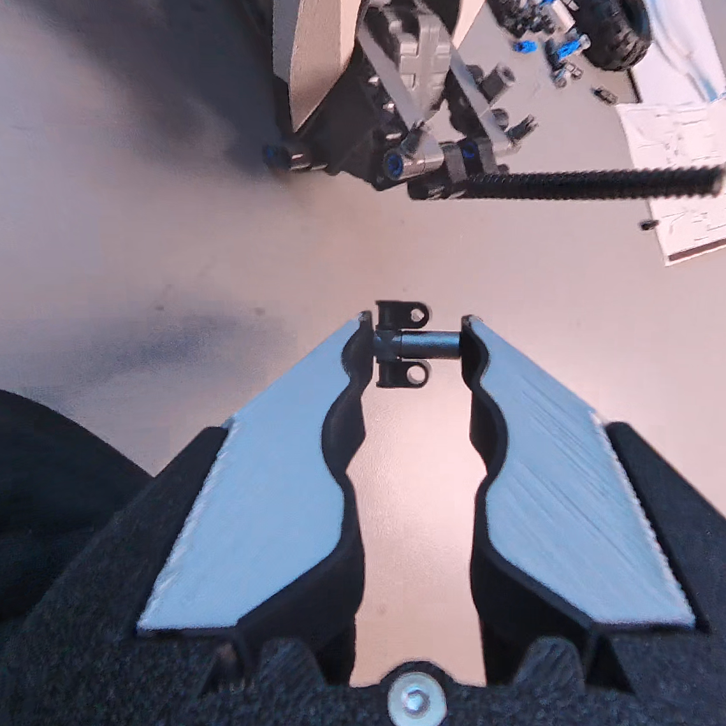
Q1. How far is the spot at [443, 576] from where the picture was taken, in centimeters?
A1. Somewhere near 18.0cm.

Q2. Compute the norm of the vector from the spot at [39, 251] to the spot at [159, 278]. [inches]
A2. ~1.1in

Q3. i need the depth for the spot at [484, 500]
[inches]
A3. The camera is 3.1in from the spot at [484, 500].

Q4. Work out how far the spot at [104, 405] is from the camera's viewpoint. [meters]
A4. I'd say 0.138m.

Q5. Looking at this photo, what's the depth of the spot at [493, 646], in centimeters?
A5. I'd say 18.2cm.

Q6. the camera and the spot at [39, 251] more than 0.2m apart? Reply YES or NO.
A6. NO

